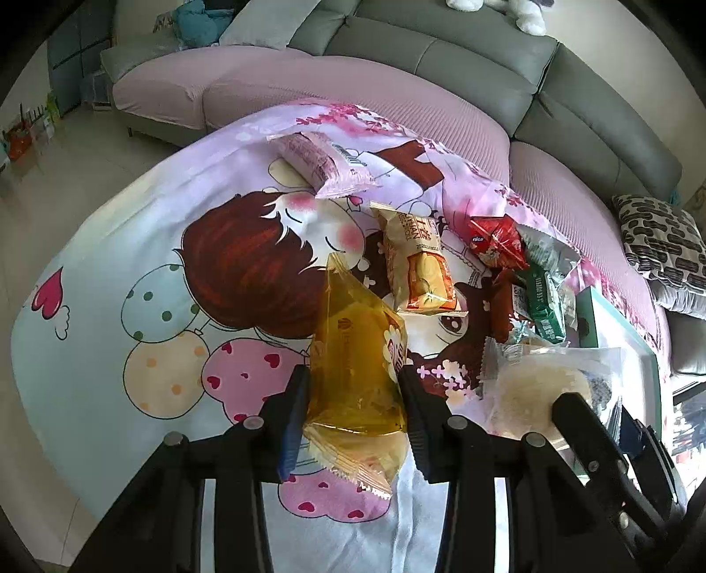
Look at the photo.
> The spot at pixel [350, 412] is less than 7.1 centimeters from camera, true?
no
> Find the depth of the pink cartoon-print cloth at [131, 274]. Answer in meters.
0.152 meters
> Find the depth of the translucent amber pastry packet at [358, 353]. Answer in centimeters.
10.6 centimeters
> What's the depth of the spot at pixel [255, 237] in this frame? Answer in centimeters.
19.5 centimeters
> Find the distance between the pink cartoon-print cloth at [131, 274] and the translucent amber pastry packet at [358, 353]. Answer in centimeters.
17.7 centimeters
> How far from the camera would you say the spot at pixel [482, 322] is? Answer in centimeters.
21.5 centimeters
